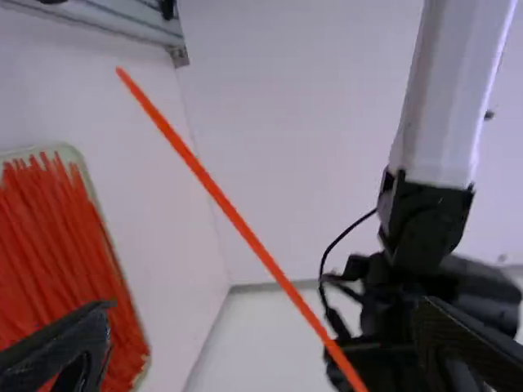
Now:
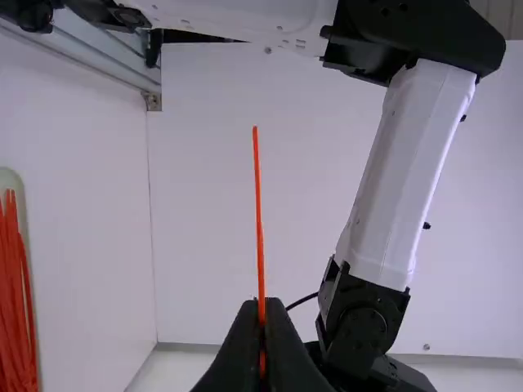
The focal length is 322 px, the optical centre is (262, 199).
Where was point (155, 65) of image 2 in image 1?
[173, 17]
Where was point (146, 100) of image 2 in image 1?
[172, 55]
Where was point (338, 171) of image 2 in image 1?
[383, 88]
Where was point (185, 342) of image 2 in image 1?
[257, 282]
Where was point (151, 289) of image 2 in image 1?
[216, 239]
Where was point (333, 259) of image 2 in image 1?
[387, 170]
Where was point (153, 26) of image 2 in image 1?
moved
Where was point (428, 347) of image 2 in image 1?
[505, 258]
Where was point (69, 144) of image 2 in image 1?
[112, 112]
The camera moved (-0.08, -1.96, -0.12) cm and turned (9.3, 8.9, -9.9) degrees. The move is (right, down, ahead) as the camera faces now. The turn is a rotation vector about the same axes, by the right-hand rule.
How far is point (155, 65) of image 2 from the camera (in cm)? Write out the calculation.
In image 1: (173, 17)
Lens distortion: small
With the camera's turn undone = (173, 17) rotated by (-9.3, -8.9, 9.9) degrees = (154, 58)
Parallax in y = 58 - 65 = -7 px, too small to triangulate
Depth by eye ≈ 72.0 cm
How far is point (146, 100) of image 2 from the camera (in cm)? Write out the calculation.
In image 1: (172, 55)
Lens distortion: small
With the camera's turn undone = (172, 55) rotated by (-9.3, -8.9, 9.9) degrees = (145, 91)
Parallax in y = 91 - 100 = -9 px, too small to triangulate
Depth by eye ≈ 76.4 cm
